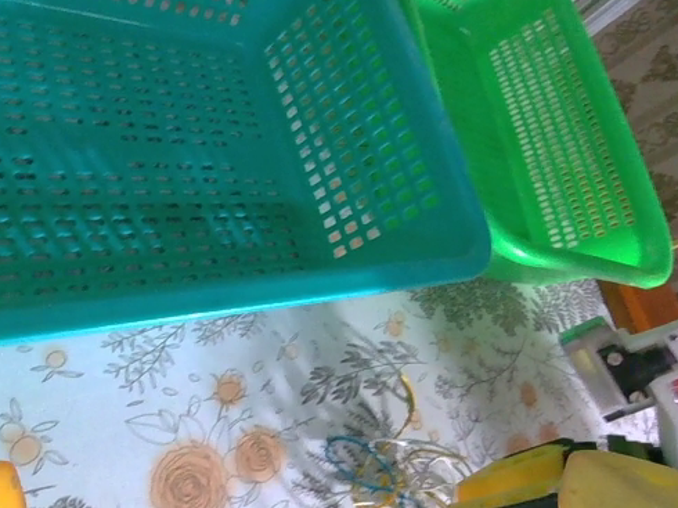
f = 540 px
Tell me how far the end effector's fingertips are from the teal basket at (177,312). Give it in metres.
0.092 meters
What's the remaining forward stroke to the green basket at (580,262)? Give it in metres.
0.250 meters
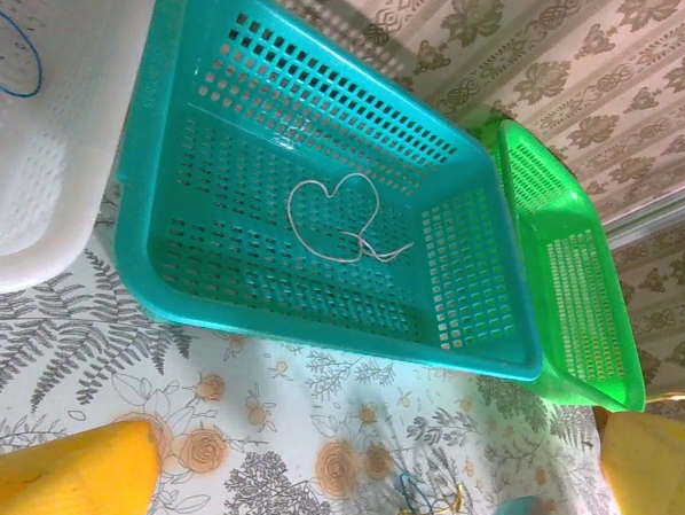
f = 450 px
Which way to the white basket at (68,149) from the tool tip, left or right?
left
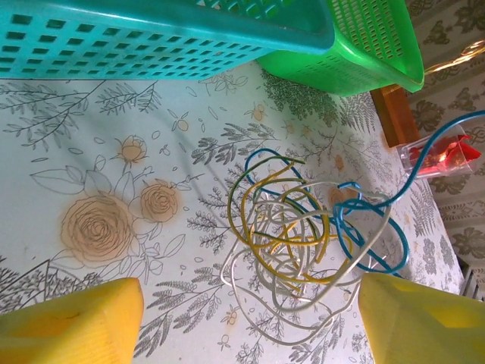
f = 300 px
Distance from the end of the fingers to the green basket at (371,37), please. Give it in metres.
0.442 meters
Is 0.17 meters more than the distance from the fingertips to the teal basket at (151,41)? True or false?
true
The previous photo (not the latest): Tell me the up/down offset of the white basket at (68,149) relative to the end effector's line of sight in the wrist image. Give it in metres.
0.035 meters up
